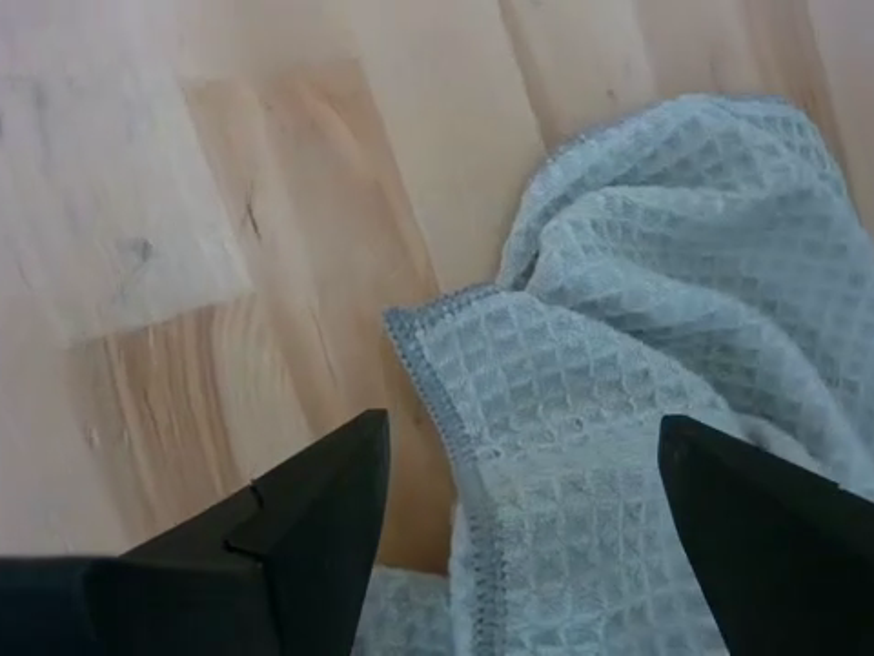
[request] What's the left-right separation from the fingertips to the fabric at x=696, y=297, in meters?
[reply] 0.048 to the right
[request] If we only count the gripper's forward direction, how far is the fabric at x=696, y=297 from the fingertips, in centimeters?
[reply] 5.3
